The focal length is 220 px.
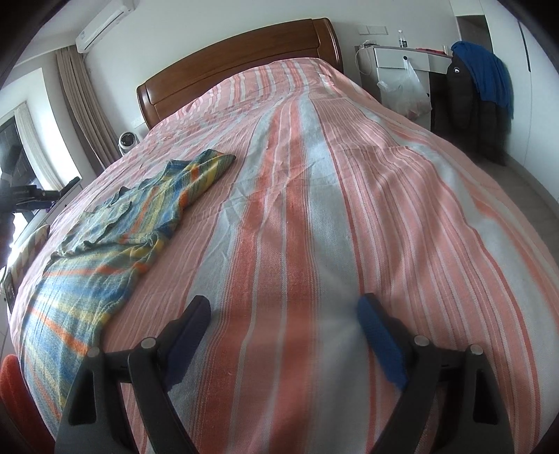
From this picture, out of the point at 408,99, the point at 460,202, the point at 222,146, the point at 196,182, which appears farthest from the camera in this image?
the point at 408,99

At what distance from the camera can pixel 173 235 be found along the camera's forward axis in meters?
0.17

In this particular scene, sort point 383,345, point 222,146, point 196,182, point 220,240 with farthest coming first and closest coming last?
point 222,146, point 196,182, point 220,240, point 383,345

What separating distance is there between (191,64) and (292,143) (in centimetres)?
181.6

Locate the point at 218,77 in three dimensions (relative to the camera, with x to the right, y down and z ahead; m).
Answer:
(-0.502, -1.283, 1.292)

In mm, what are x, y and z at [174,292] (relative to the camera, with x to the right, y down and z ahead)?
(-71, 34, 125)

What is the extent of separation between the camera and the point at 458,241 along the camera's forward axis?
87 mm

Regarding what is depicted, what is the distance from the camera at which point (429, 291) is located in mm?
80

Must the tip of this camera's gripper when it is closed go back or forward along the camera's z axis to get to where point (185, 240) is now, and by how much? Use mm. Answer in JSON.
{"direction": "forward", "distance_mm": 36}

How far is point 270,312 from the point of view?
0.10 metres

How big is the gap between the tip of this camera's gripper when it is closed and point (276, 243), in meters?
0.04

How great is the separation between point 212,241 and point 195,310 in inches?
2.87

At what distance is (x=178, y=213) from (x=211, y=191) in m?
0.04

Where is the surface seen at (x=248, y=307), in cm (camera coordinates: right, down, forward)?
(-1.7, 3.5, 10.6)

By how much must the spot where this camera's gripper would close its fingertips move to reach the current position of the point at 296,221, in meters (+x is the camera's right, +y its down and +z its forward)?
(0.009, -0.049, 0.014)

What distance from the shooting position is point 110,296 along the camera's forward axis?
4.97 inches

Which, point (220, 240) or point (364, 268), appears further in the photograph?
point (220, 240)

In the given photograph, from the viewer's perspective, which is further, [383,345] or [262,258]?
[262,258]

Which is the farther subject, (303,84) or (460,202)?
(303,84)

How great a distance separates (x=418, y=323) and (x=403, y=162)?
0.15 meters

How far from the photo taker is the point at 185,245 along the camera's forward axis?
15.9 centimetres

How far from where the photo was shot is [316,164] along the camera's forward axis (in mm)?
197

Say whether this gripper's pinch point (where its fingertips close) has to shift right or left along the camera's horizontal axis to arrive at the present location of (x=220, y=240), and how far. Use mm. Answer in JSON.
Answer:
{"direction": "left", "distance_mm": 46}

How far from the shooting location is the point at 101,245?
207 mm

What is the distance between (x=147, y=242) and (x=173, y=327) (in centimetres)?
12.3

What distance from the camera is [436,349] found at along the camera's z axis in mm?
52

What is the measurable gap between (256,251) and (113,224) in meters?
0.26
